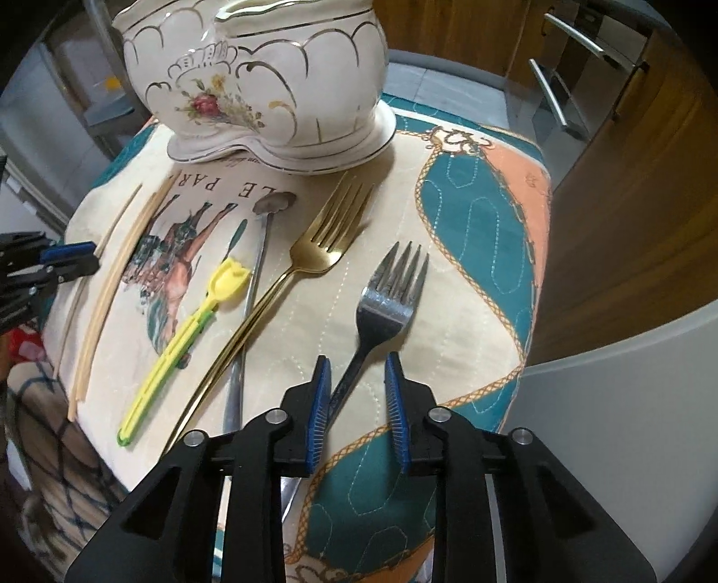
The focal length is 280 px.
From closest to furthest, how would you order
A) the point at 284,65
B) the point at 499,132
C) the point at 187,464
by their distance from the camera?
the point at 187,464
the point at 284,65
the point at 499,132

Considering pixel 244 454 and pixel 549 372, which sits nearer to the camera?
pixel 244 454

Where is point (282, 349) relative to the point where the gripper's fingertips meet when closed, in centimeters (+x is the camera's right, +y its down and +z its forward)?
(-3.9, -1.1, 0.1)

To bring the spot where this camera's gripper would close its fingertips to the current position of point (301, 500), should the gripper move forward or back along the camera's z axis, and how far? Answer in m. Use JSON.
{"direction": "back", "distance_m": 0.025}

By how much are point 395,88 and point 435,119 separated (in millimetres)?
1177

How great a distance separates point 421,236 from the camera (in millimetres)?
150

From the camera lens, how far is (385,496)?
105 mm

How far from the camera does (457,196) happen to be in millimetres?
159

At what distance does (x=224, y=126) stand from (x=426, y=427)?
0.644 feet

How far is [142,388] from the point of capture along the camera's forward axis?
0.368 ft

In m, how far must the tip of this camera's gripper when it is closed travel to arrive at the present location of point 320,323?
0.03

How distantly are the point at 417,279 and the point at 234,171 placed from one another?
5.90 inches

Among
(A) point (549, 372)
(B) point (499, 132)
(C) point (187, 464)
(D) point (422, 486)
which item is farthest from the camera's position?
(A) point (549, 372)

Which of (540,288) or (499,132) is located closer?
(540,288)

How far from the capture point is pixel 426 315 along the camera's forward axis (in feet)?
0.44

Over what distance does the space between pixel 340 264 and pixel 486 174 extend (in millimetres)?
122

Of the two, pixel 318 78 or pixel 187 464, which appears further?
pixel 318 78

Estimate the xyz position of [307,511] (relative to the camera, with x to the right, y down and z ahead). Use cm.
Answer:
(-2.5, 10.4, 10.2)

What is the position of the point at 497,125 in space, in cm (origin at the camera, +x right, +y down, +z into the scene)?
(60.6, -75.1, 93.3)

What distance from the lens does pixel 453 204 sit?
15.7cm

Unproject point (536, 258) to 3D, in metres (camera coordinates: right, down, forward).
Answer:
(0.111, -0.024, 0.146)

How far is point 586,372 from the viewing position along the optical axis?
0.18m

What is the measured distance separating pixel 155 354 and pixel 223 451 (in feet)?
0.34

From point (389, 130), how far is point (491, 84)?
1.54m

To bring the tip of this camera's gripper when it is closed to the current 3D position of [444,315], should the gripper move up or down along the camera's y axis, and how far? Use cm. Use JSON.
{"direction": "up", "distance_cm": 2.7}

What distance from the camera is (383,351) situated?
128 millimetres

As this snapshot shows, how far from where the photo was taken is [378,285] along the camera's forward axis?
131 millimetres
